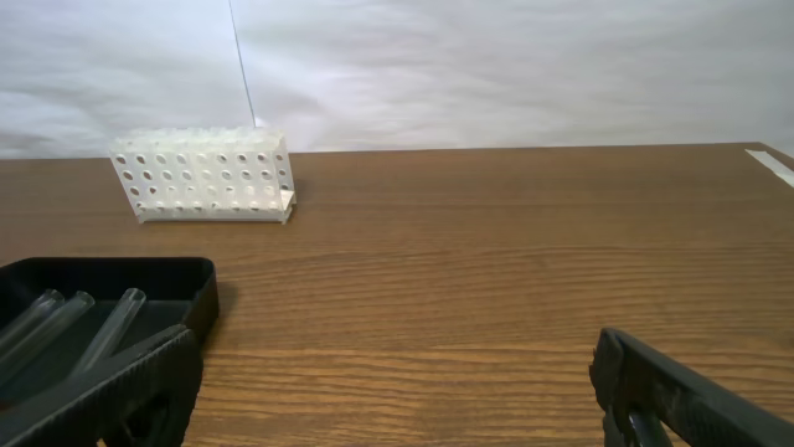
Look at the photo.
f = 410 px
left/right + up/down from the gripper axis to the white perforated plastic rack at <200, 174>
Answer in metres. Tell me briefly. Go 0.220 metres to the left and 0.085 metres down.
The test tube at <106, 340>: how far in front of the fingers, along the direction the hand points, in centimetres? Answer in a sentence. Along the gripper's pointing direction, the test tube at <106, 340> lies ahead of the fingertips by 15.8 centimetres.
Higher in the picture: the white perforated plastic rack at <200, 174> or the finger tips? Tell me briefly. In the picture, the white perforated plastic rack at <200, 174> appears higher than the finger tips.
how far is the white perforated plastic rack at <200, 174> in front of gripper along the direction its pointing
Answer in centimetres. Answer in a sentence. Measured along the approach axis, the fingertips are short of the white perforated plastic rack at <200, 174> by 34.0 centimetres.
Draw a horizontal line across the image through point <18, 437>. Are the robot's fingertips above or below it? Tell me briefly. In the image, the robot's fingertips are above point <18, 437>.
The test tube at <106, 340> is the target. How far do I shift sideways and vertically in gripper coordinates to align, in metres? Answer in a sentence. The gripper should go 0.229 metres to the left and 0.153 metres down.
